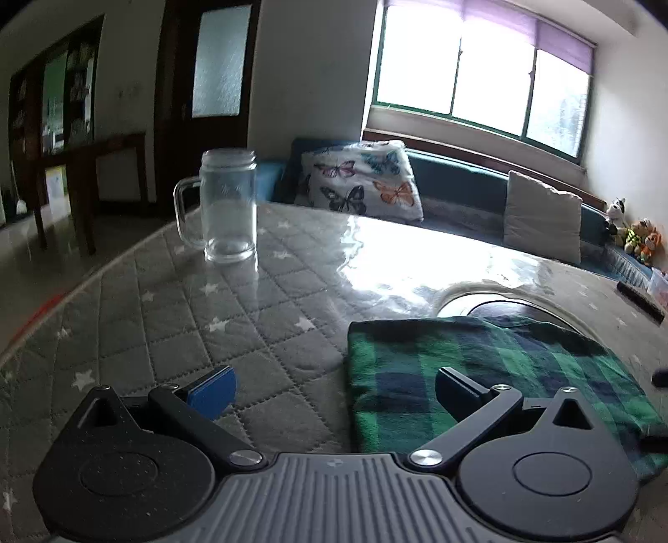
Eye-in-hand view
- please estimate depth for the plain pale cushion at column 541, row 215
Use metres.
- 1.597 m.
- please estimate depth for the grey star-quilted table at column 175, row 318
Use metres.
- 0.294 m.
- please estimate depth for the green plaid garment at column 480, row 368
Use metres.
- 0.254 m.
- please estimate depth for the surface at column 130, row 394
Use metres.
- 0.205 m.
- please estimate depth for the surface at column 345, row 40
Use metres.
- 1.492 m.
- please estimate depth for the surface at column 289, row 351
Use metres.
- 0.278 m.
